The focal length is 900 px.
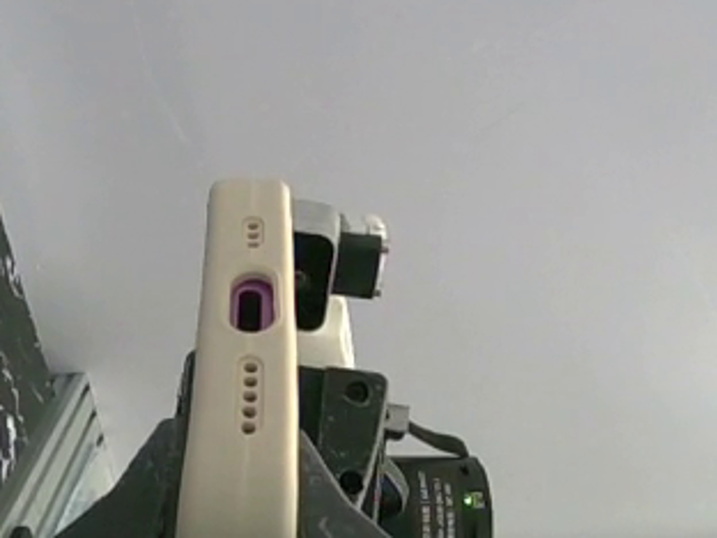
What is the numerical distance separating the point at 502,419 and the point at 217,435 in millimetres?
807

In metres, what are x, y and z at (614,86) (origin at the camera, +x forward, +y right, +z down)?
(0.745, 0.200, -0.143)

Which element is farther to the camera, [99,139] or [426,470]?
[99,139]

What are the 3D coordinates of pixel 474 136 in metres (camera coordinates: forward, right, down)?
(0.763, 0.093, -0.108)

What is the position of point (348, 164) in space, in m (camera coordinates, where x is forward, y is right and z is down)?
(0.771, -0.011, -0.088)

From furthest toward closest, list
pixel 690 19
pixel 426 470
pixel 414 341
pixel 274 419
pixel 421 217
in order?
1. pixel 414 341
2. pixel 421 217
3. pixel 690 19
4. pixel 426 470
5. pixel 274 419

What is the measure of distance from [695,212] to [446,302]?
0.716 feet

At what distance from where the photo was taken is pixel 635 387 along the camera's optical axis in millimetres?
862

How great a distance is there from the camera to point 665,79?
0.743 meters

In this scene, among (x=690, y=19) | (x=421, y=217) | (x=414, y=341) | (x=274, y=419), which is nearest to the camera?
(x=274, y=419)

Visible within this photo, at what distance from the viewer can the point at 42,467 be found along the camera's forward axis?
2.385 feet

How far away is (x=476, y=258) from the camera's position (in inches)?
31.79

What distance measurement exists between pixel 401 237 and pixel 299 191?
9.8 cm

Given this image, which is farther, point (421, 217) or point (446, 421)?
point (446, 421)

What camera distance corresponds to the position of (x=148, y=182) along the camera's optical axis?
77.5 cm

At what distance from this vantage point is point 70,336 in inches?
33.09

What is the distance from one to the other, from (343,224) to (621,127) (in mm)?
496

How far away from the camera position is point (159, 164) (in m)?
0.768

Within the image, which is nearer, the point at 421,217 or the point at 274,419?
the point at 274,419

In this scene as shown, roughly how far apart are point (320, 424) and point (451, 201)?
521 mm

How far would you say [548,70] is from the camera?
0.740m

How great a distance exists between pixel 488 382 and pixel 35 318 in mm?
435

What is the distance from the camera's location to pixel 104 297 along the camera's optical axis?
823 mm
